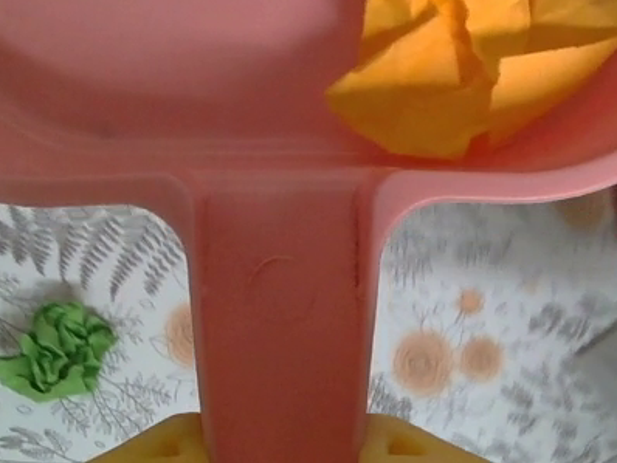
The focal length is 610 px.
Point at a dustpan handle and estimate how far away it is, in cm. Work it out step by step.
Position in the image: (282, 251)
Edge pixels: (198, 390), (365, 384)
Apparent size = √((365 - 198)² + (390 - 384)²) = 167 px
Physical size ≈ 2.2 cm
Distance from the camera = focal length · physical size / apparent size = 610 · 2.2 / 167 = 8.0 cm
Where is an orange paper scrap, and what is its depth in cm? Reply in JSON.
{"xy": [492, 17], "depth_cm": 10.2}
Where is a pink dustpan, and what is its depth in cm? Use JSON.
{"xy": [75, 30], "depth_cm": 11.2}
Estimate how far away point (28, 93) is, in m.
0.112
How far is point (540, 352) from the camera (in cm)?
41.3
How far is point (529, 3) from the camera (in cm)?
10.4
